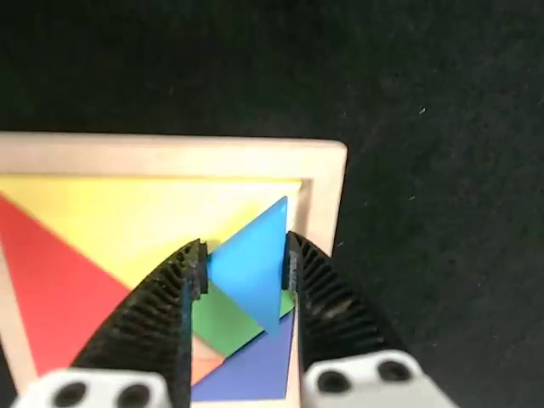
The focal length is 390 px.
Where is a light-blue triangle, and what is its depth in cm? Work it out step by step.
Pixel: (248, 270)
Opposite edges: (209, 259), (282, 266)
Size in the image = √((282 − 209)² + (266 − 259)²) = 73 px
Real size ≈ 2.5 cm
Distance from the camera = focal length × real size / size in the image = 390 × 2.5 / 73 = 13.4 cm
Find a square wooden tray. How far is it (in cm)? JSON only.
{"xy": [171, 155], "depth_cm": 12.6}
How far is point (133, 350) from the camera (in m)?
0.084
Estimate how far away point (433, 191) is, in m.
0.151
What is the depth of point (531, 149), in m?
0.150
